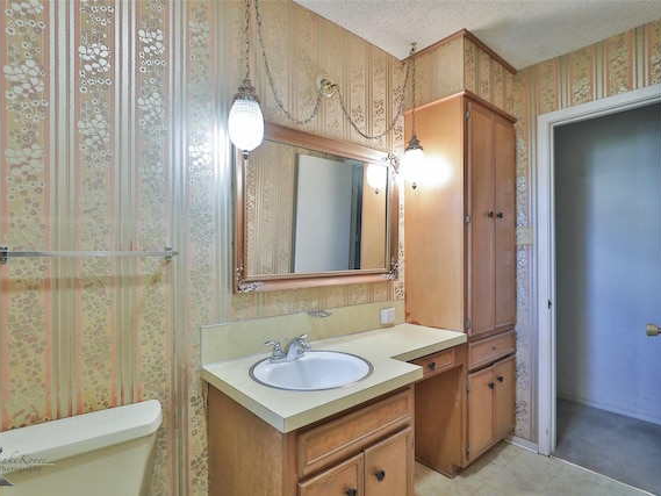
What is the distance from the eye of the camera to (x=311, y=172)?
179 centimetres

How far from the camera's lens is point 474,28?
1.98 metres

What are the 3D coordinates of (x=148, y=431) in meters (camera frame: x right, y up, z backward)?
(-0.58, -0.58, -1.12)

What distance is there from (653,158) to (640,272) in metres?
0.89

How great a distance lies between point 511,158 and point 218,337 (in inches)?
85.6

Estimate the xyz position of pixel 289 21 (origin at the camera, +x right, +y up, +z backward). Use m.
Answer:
(-0.20, 1.11, -1.71)

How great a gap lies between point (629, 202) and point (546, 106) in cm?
125

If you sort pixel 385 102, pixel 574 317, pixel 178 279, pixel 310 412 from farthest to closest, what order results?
pixel 574 317
pixel 385 102
pixel 178 279
pixel 310 412

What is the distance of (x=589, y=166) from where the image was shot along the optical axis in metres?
3.05

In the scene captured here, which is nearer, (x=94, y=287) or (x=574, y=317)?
(x=94, y=287)

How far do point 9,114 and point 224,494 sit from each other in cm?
150

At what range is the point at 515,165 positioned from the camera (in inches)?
95.6

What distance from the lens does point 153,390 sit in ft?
4.32

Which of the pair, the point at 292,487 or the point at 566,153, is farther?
the point at 566,153

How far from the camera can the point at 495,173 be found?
7.30 feet

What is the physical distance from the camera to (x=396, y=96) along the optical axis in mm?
2239

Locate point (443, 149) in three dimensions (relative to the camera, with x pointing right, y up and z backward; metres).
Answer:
(0.67, 0.58, -2.07)

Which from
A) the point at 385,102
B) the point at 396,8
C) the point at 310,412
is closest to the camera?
the point at 310,412

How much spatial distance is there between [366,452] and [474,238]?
4.35 ft

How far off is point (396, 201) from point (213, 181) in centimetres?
116

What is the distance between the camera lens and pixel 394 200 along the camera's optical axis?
7.14 feet

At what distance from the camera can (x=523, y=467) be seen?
6.94ft

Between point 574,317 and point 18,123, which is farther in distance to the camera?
point 574,317
